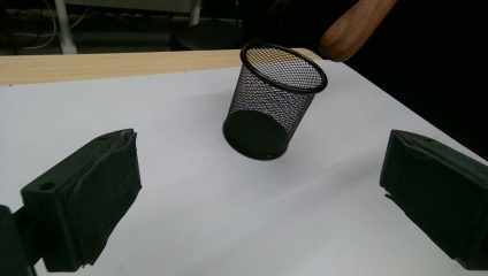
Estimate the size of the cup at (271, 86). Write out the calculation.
Actual size: about 12.7 cm
Opposite edges: (234, 147), (294, 51)
Size in the image = sqrt((294 - 234)^2 + (147 - 51)^2) = 113 px
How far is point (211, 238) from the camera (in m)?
0.203
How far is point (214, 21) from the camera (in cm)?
118.1
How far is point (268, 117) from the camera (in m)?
0.244
